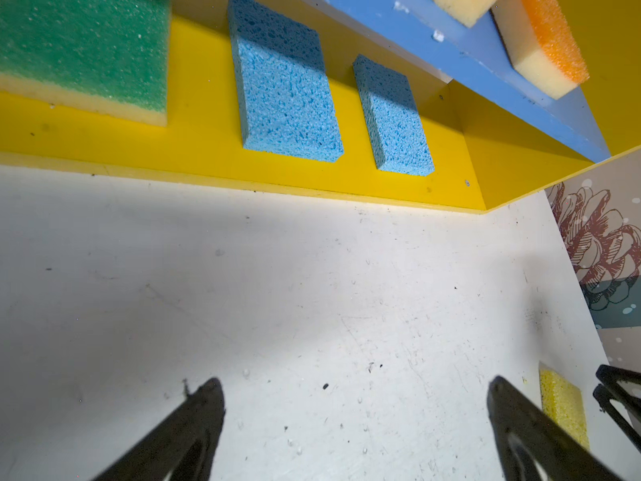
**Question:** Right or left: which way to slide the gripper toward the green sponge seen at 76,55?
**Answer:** Left for the green sponge seen at 76,55.

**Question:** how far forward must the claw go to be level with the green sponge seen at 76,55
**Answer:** Estimated 0.094 meters.

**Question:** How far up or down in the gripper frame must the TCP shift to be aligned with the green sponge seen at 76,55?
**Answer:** Estimate: 0.102 meters up.

